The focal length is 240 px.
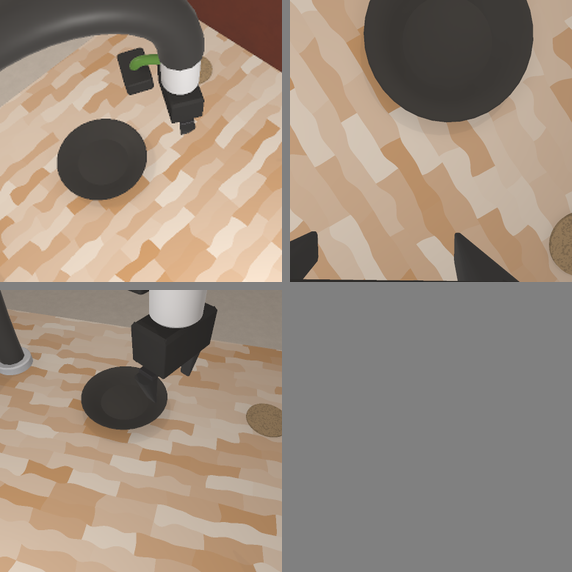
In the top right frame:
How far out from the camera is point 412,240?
1.011 feet

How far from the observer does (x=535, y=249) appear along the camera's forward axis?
0.317 m

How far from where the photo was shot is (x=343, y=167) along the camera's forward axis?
0.295 m

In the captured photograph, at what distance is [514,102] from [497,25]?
0.092 m

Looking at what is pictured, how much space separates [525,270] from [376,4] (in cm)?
37.7

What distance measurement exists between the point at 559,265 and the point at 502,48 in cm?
28.9

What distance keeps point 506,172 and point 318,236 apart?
0.835 feet

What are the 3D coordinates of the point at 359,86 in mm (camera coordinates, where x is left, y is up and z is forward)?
(86, 67, 287)

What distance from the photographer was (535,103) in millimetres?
299

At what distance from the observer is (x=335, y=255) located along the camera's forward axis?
1.002ft

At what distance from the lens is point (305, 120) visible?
288mm

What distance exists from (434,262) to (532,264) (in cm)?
13.2

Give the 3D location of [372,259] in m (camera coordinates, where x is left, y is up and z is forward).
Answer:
(0.076, -0.154, 0.308)

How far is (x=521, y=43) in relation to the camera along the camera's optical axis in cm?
27.2

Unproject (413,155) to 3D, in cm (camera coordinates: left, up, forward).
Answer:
(2.2, -1.8, 29.8)

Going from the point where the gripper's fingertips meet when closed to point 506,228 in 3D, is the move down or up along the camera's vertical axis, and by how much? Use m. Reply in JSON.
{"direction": "down", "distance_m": 0.065}

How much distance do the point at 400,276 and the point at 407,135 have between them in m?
0.186

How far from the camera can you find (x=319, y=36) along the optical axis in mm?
280

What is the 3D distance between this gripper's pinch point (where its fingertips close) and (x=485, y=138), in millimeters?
215

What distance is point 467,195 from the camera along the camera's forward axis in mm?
306
